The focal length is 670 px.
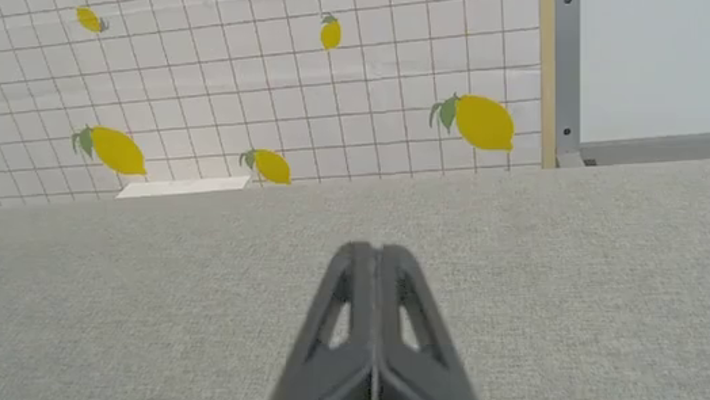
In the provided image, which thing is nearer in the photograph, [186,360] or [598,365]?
[598,365]

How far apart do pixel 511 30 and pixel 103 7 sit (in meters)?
0.58

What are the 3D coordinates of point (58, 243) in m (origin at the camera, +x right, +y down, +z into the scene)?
(-0.204, 0.030, 0.462)

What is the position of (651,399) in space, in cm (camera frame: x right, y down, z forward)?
(11.4, 7.7, 25.8)

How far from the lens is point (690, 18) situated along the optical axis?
101.1 centimetres

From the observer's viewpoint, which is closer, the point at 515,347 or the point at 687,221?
the point at 515,347

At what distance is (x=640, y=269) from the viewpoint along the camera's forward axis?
0.33m

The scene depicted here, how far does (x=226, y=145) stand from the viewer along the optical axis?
1051mm

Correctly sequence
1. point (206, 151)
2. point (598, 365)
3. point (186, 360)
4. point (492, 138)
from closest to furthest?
point (598, 365) < point (186, 360) < point (492, 138) < point (206, 151)

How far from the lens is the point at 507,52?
90.3cm

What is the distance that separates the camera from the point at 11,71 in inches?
41.17

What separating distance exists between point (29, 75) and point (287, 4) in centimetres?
44.2

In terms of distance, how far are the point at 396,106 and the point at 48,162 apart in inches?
23.56

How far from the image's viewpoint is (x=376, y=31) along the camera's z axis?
0.92 metres

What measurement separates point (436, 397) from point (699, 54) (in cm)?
111.8

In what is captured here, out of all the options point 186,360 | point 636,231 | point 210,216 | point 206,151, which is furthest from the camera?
point 206,151

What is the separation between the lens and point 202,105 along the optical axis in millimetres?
1024

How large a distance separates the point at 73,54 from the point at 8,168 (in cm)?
26.6

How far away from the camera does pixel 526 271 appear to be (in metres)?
0.34

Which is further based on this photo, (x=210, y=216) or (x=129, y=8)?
(x=129, y=8)

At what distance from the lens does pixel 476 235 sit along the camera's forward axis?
0.39 metres

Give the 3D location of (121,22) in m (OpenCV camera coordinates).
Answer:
(-0.341, -0.259, 0.978)

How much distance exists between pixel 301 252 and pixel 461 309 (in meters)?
0.11
